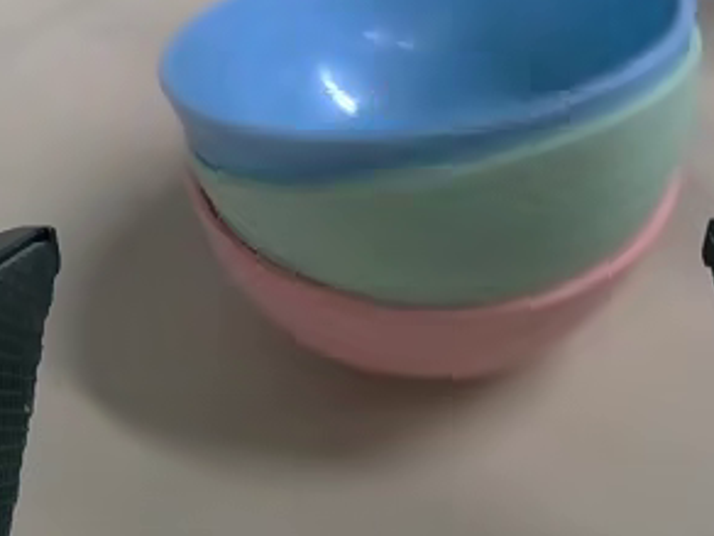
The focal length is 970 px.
<question>How far does the camera sit from the point at x=414, y=463?
1. 21.5in
2. 45.4in
3. 10.2in</question>
<answer>3</answer>
<question>How far off is the pink bowl at x=429, y=316 from the green bowl at x=480, y=214 (inches)?</question>
<answer>1.2in.</answer>
<question>Find the distance between the point at x=490, y=385 and the point at x=424, y=451.
1. 3.3in
2. 1.1in
3. 2.3in
4. 1.6in</question>
<answer>2</answer>
<question>What's farther from the viewpoint: the point at x=424, y=451 or the point at x=316, y=177?
1. the point at x=316, y=177
2. the point at x=424, y=451</question>
<answer>2</answer>
